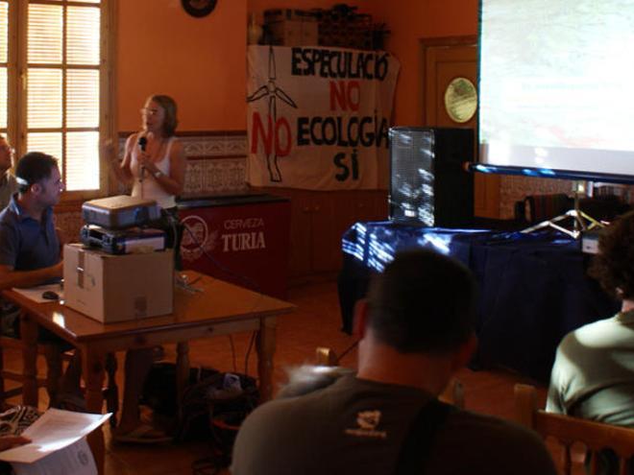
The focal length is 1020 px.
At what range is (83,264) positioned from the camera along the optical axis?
3745 millimetres

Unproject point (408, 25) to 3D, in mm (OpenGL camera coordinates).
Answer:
(749, 1735, -8365)

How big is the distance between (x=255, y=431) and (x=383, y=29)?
7294 millimetres

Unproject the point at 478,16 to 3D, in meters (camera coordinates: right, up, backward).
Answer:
(1.00, 1.37, -6.35)

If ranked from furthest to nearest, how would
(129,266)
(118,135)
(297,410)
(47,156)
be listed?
(118,135) → (47,156) → (129,266) → (297,410)

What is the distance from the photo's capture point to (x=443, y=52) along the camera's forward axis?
8.15 meters

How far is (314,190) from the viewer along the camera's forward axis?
8058mm

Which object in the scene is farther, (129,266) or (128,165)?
(128,165)

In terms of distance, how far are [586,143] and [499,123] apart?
0.70m

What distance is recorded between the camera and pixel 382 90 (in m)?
8.48

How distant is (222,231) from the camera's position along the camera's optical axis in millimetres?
7010

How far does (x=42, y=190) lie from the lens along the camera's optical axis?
433 cm

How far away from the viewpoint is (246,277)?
712cm

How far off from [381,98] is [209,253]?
2355mm

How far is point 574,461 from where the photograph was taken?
343 centimetres

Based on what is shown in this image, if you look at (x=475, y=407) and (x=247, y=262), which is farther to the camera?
(x=247, y=262)

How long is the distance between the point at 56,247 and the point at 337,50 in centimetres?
414

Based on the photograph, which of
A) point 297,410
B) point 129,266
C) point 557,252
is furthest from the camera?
point 557,252

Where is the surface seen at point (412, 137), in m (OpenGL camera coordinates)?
(0.58, 0.61, -6.24)

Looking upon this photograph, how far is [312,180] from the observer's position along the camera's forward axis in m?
8.04

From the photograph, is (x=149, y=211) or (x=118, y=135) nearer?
(x=149, y=211)

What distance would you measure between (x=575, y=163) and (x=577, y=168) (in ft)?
0.11

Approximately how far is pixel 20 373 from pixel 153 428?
0.74 metres
